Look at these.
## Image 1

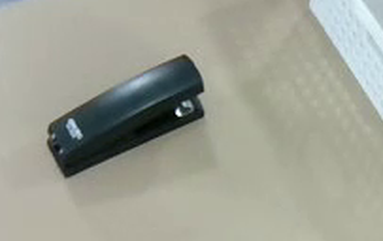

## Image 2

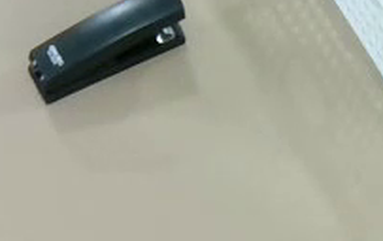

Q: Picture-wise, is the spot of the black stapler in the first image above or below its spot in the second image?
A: below
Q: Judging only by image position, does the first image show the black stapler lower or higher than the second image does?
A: lower
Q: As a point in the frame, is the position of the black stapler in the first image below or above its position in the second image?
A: below
